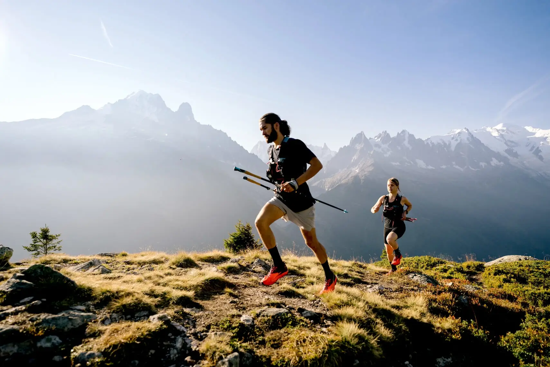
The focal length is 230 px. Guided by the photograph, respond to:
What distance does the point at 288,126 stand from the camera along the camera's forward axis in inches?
214

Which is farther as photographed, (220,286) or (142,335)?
(220,286)

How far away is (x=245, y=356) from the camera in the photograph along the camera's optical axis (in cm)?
294

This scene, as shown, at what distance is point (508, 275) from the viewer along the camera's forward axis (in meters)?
9.32

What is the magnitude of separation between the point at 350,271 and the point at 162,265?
21.3 ft

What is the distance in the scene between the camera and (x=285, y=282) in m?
6.41

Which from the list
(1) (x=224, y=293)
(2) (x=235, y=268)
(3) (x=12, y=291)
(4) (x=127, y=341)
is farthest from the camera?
(2) (x=235, y=268)

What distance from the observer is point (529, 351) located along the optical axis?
4035 mm

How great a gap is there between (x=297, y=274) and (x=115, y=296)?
4940 mm

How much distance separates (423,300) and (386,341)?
7.52ft

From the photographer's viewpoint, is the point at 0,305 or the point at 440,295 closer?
the point at 0,305

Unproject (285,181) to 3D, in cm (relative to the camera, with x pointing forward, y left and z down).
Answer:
(509, -23, -4)

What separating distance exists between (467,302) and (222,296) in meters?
5.98

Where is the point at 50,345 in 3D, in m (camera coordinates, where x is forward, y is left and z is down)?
(2.66, 2.59, 1.86)

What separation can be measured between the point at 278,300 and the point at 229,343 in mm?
1861

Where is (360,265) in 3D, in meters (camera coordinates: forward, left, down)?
(9.73, -3.60, 3.45)

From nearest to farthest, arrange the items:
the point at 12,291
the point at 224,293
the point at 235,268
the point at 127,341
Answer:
the point at 127,341 < the point at 12,291 < the point at 224,293 < the point at 235,268

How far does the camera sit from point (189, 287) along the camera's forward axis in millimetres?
4988

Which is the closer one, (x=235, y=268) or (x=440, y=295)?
(x=440, y=295)

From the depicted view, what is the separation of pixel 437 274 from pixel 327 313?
9107 mm

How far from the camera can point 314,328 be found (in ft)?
12.0

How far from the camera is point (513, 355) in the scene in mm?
3936

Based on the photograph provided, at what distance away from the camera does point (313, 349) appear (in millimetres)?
3029
